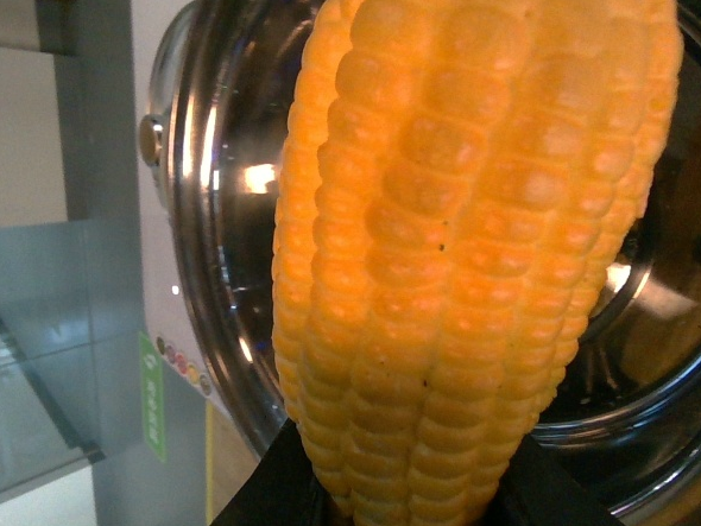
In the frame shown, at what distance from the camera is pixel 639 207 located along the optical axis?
61 millimetres

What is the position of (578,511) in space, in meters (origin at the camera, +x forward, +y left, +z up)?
(0.059, -0.029, -0.032)

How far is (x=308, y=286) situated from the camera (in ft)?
0.204

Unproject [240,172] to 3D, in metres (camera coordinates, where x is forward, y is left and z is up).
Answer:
(0.203, 0.047, 0.038)

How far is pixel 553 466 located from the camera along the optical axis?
66 millimetres

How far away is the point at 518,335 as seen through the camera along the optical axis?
0.058 m

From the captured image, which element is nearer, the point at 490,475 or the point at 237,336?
the point at 490,475

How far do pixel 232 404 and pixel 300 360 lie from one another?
0.160m

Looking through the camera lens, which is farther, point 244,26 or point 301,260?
point 244,26

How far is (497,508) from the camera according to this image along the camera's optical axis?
0.217 feet

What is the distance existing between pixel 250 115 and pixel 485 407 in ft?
0.550

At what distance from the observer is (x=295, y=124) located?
0.063m

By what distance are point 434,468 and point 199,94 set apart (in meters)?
0.175

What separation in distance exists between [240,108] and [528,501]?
17.7 cm

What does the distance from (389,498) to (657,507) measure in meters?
0.095

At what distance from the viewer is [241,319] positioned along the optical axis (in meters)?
0.219

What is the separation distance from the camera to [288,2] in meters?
0.174

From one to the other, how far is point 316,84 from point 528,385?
4.7cm

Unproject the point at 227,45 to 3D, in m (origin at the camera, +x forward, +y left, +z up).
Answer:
(0.182, 0.047, 0.084)

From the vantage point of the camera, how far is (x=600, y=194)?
0.055 meters

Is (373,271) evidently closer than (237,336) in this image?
Yes
